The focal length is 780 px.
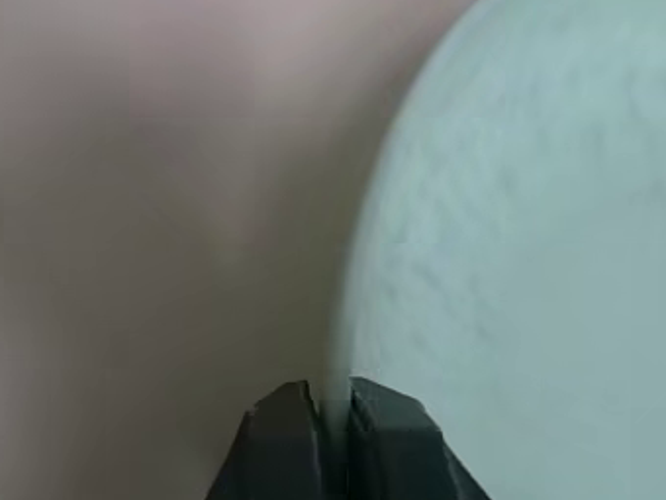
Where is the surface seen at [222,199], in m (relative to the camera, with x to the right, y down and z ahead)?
(-0.019, -0.009, 0.134)

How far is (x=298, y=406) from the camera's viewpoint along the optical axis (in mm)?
83

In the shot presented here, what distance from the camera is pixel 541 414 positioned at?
0.130m

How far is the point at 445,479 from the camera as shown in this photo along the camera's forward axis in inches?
2.87

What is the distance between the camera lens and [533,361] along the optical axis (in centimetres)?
13.2

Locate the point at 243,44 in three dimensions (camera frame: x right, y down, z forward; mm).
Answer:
(-17, -39, 152)

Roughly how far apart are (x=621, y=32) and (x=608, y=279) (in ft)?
0.167

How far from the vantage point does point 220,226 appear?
13.2cm

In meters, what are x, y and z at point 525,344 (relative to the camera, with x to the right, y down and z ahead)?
(0.032, 0.016, 0.132)

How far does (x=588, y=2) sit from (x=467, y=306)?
0.233 feet

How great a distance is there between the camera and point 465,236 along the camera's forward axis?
5.20 inches

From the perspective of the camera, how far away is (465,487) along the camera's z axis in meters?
0.074

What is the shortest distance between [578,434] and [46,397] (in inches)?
3.43

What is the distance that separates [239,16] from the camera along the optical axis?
0.155 m

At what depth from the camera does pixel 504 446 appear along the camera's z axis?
123 millimetres
